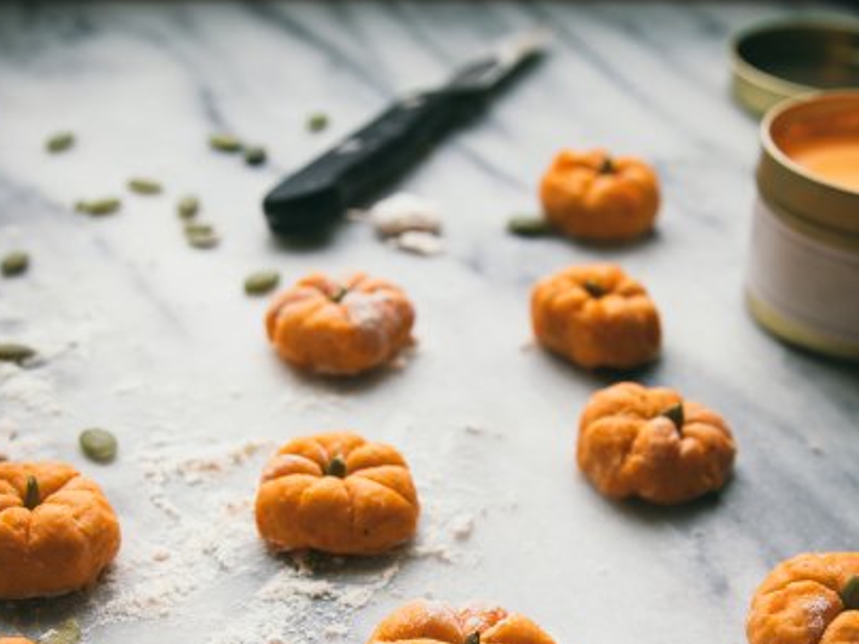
The physical width of the knife comes out to 19 mm.
